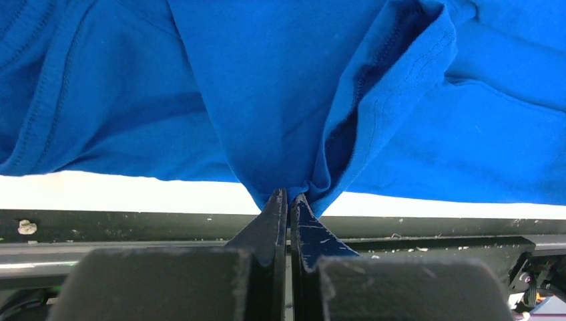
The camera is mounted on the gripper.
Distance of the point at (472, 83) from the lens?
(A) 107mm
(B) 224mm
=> (B)
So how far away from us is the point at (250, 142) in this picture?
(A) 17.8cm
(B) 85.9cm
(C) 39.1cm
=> (A)
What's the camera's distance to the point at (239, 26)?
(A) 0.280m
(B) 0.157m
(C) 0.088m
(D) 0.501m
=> (B)
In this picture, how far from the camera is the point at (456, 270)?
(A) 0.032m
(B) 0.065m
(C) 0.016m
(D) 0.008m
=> (A)
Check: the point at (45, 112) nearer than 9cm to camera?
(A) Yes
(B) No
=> (B)
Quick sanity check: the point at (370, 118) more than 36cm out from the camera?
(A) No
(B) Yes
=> (A)
